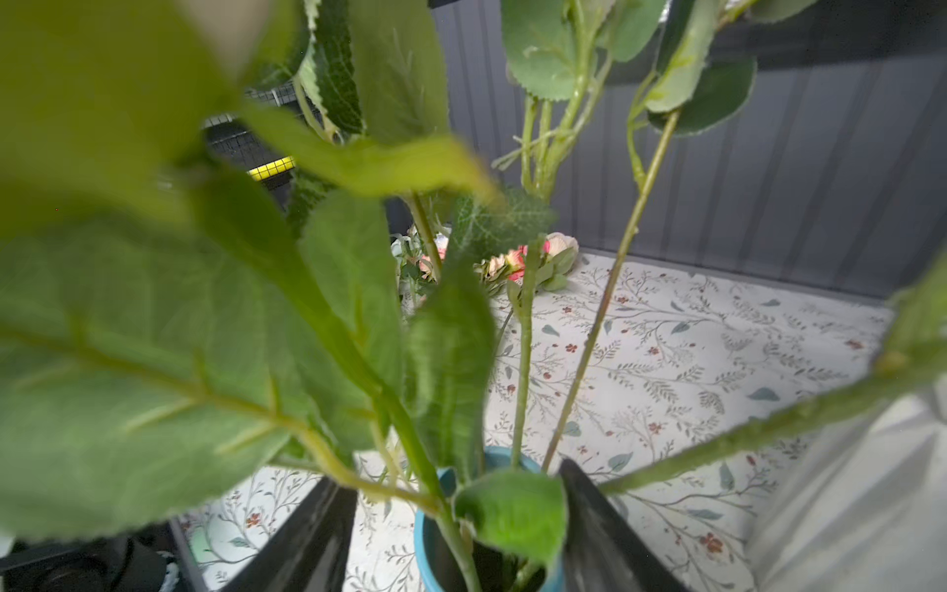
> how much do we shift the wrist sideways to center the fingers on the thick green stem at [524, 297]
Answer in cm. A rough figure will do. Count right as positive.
+3
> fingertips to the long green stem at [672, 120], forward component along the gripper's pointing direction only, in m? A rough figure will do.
0.07
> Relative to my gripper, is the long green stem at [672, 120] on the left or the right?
right
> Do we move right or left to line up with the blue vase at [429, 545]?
left
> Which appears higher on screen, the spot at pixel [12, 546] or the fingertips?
the fingertips
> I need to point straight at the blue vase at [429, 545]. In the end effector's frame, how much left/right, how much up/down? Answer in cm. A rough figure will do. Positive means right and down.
-1, +8
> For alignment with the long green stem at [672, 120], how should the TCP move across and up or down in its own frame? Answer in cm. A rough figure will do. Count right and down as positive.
+8, -8
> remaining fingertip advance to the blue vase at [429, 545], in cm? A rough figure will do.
3
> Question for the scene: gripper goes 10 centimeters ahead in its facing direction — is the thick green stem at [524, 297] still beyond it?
no
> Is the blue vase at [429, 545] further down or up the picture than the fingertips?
down
